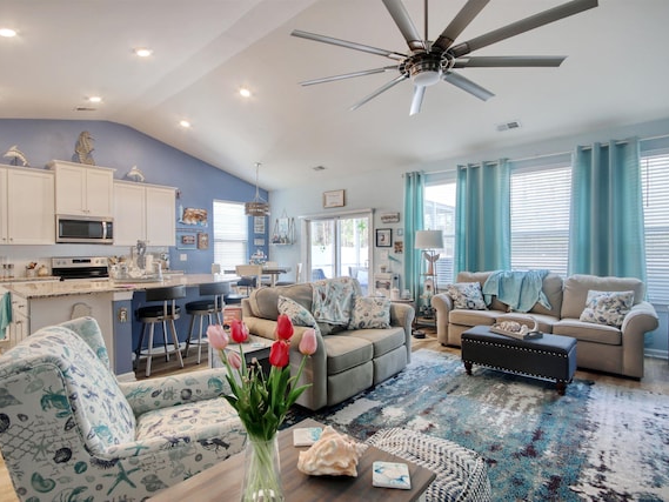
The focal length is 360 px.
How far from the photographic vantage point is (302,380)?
2.72 metres

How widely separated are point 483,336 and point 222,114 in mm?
4634

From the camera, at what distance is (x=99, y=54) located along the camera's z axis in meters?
3.54

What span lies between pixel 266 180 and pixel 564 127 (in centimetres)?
546

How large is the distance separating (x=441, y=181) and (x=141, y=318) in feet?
15.3

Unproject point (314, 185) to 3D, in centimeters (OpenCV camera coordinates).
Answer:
(-42, -138, 749)

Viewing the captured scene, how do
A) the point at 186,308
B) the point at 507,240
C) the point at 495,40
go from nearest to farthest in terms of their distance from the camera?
the point at 495,40, the point at 186,308, the point at 507,240

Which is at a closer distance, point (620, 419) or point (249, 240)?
point (620, 419)

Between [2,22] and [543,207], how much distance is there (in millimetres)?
5987

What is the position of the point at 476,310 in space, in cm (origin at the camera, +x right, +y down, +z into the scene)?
(183, 77, 460)

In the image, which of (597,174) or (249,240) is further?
(249,240)

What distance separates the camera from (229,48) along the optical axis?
12.6 ft

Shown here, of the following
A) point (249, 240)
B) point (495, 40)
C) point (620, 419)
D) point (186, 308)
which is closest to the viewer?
point (495, 40)

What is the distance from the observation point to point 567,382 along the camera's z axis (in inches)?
120

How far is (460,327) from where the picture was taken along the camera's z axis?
14.9 ft

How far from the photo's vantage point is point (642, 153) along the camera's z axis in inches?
166

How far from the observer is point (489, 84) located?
12.8ft

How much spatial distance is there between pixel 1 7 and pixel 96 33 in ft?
2.16

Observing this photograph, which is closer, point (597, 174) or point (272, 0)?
point (272, 0)

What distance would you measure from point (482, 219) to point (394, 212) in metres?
1.55

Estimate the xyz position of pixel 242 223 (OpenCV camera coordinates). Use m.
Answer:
(-2.05, -0.61, 8.02)

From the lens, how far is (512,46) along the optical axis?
3.38 meters

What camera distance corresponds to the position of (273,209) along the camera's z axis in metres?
8.33
